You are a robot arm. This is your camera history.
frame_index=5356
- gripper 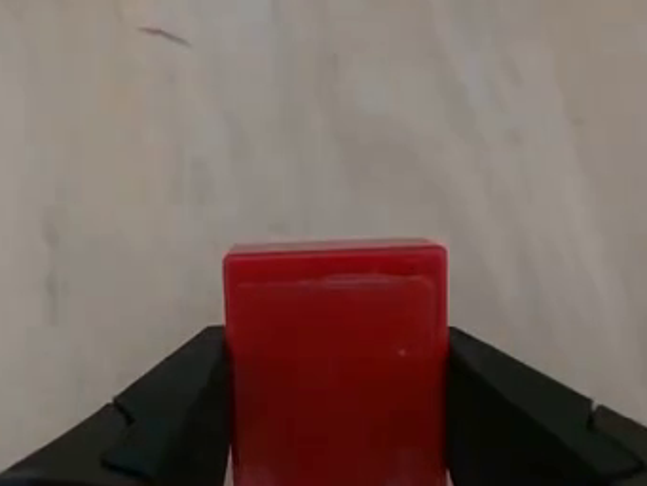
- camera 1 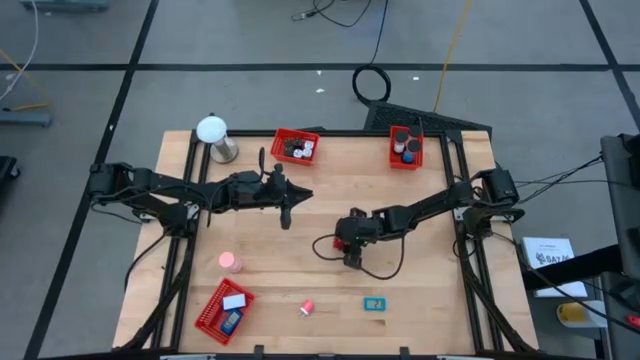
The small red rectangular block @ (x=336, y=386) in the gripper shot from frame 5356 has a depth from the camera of 94 mm.
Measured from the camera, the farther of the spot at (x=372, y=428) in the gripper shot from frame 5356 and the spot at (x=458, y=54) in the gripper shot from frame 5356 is the spot at (x=458, y=54) in the gripper shot from frame 5356.
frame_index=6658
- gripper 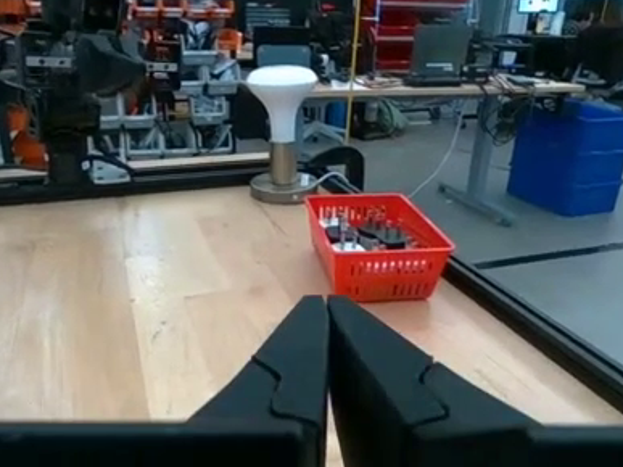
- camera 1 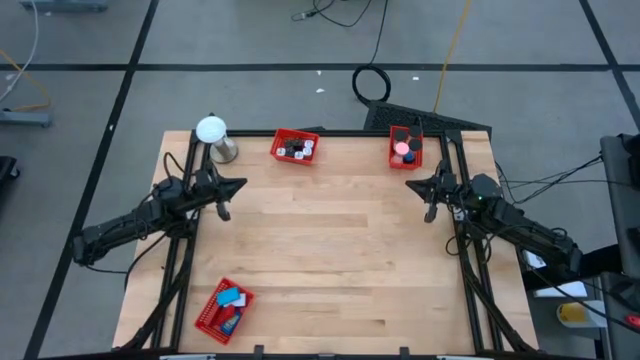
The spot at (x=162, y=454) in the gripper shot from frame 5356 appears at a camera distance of 62 mm.
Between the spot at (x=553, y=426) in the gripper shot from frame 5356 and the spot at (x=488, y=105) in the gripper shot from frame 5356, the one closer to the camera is the spot at (x=553, y=426) in the gripper shot from frame 5356.
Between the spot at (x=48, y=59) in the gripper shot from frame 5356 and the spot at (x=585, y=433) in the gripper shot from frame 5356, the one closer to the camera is the spot at (x=585, y=433) in the gripper shot from frame 5356.
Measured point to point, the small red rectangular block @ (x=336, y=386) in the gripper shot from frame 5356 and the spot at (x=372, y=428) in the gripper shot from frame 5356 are 9 mm apart.
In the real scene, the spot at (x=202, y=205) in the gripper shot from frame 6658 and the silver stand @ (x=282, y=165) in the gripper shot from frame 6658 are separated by 124 mm, point to point.
